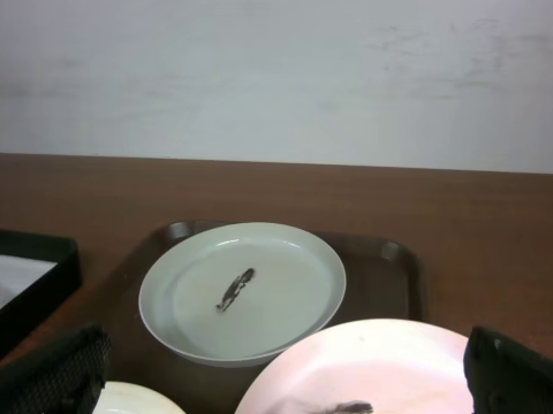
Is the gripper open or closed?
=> It is open.
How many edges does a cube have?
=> A cube has 12 edges.
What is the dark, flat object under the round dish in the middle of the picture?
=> It is a dark brown tray.
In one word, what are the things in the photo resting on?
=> Table
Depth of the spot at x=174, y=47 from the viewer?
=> 23.8 in.
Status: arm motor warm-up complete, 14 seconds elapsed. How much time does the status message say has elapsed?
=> The status message says 14 seconds have elapsed.
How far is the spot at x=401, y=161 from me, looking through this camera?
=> 24.1 in.
